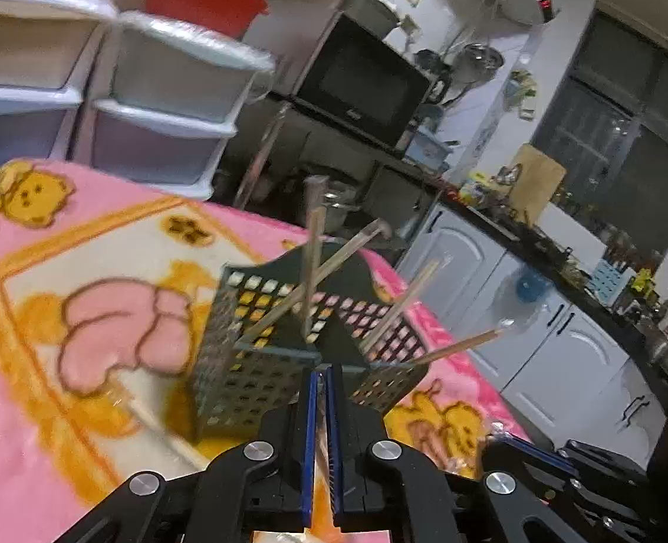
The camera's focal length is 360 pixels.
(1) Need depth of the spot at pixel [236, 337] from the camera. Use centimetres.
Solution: 20.9 cm
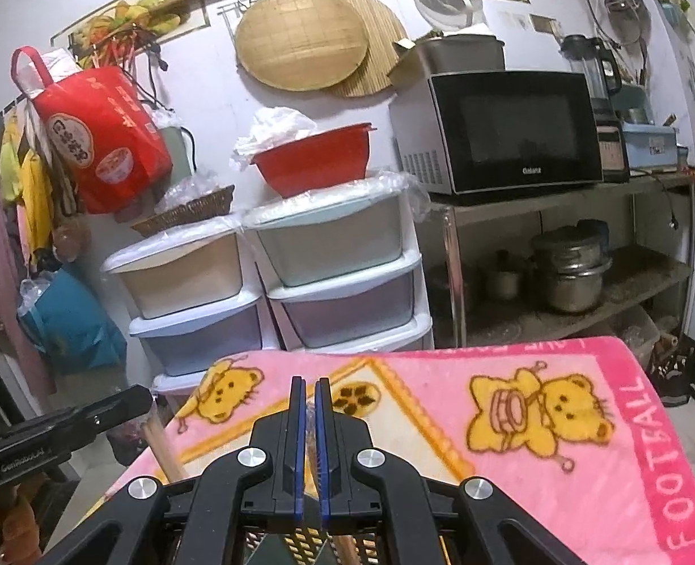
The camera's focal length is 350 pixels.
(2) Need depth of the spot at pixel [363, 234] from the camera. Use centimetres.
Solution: 69.9 cm
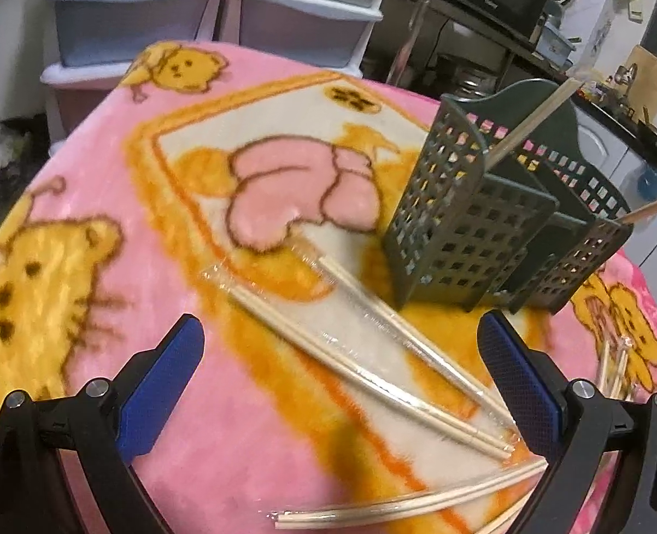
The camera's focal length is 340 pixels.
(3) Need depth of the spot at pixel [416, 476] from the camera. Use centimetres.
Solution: 14.7 cm
